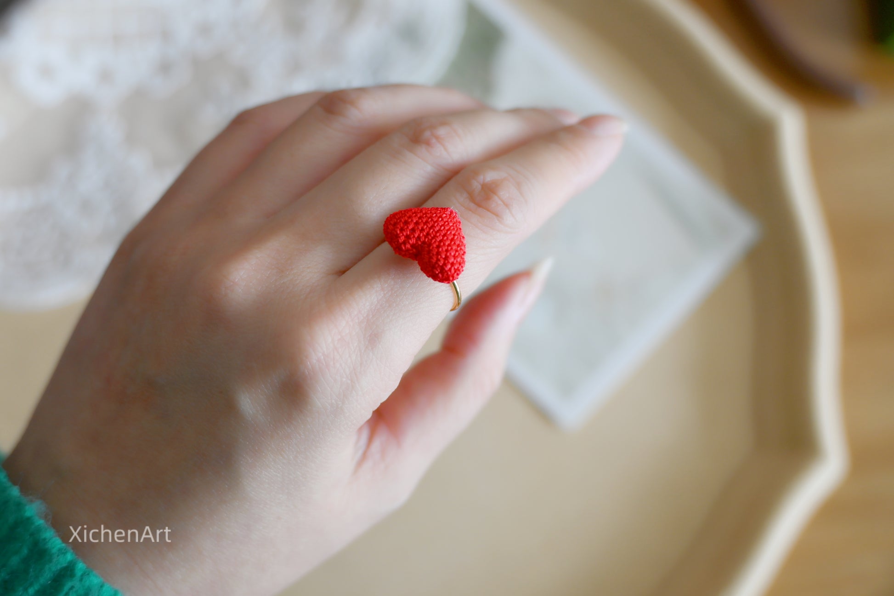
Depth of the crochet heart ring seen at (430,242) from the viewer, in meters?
0.167 meters

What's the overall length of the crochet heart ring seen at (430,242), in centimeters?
2.5 centimeters

